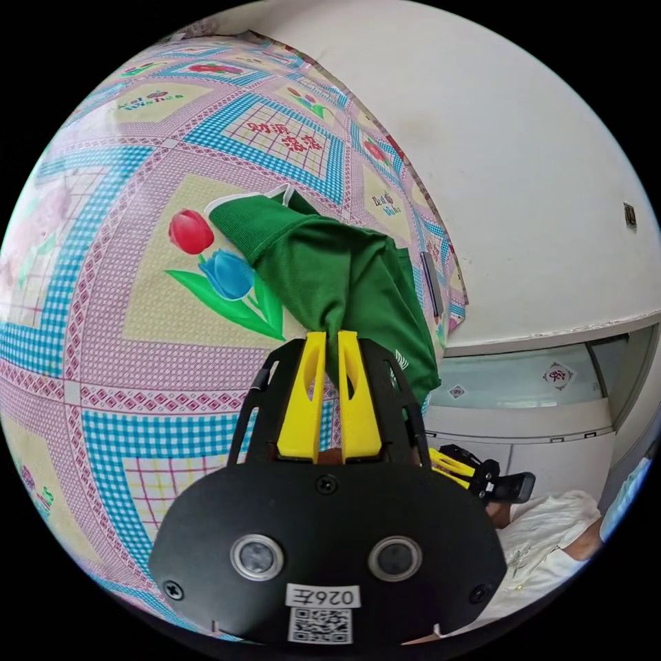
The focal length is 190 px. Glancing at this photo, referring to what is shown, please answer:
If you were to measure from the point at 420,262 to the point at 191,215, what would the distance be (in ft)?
1.629

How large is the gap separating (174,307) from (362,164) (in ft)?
1.531

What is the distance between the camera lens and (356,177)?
0.312 meters

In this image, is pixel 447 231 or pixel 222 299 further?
pixel 447 231

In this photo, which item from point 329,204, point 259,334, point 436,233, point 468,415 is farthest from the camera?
point 468,415

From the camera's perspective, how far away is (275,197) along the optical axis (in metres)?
0.178

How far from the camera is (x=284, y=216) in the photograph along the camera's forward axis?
0.519ft

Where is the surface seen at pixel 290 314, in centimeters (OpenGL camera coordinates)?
(-4.3, 2.2, -19.4)

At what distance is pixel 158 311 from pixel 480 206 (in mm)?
906

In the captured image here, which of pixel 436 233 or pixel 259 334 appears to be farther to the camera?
pixel 436 233

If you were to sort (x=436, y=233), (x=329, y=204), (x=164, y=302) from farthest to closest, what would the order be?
1. (x=436, y=233)
2. (x=329, y=204)
3. (x=164, y=302)

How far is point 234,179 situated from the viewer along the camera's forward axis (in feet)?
0.494

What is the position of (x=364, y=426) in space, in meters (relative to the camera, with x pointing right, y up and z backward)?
(0.012, -0.035, -0.070)

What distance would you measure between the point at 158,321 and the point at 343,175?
1.189 feet

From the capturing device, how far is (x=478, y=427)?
1527 millimetres

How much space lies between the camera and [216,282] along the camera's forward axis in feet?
0.477

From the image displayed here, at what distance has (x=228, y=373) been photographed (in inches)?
5.89

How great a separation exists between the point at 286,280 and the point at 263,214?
0.071 m

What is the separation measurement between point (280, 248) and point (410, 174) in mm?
723

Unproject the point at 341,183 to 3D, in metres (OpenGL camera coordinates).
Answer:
(0.014, 0.262, -0.276)

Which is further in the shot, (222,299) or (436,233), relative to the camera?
(436,233)

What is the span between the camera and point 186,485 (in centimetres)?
10.7

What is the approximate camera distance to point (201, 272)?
0.447ft
